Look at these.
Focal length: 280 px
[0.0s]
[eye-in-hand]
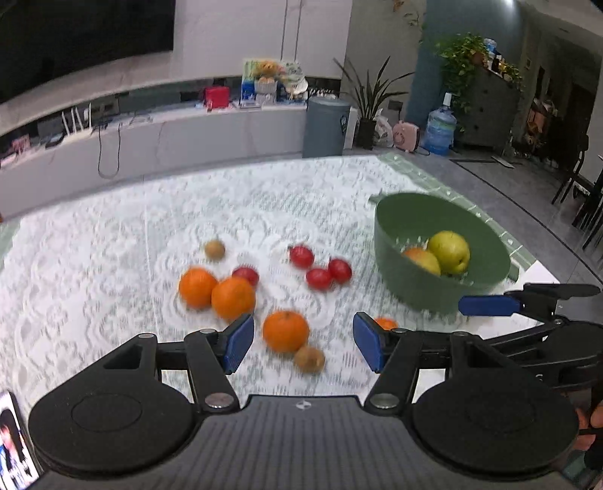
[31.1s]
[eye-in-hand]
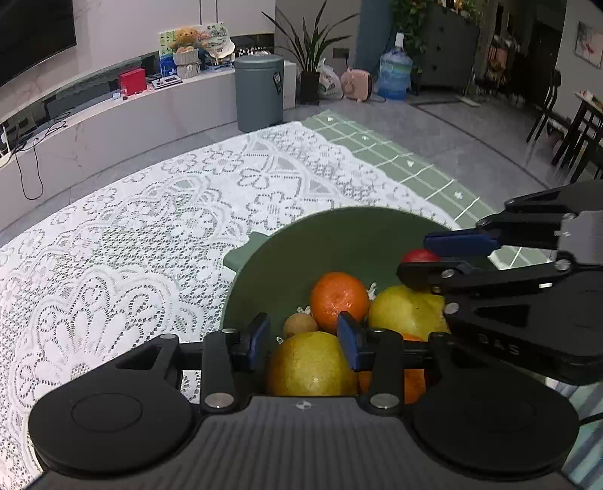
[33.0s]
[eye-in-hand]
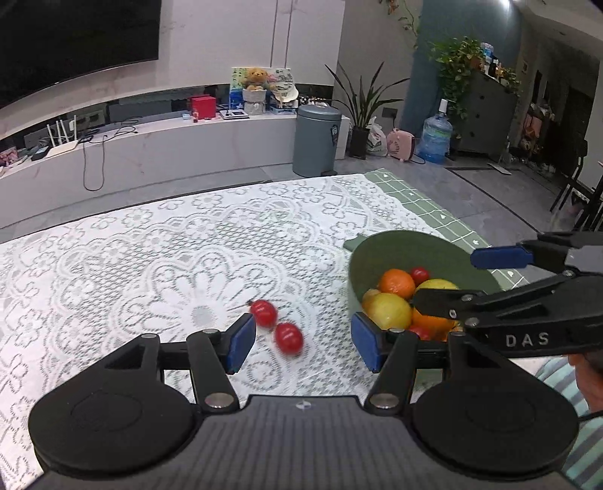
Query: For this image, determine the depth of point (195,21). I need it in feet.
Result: 4 ft.
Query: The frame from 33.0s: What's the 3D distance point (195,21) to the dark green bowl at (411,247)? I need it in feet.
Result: Around 6 ft.
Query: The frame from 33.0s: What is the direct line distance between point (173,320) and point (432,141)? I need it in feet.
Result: 8 ft
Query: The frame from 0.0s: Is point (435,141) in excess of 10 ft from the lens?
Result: No.
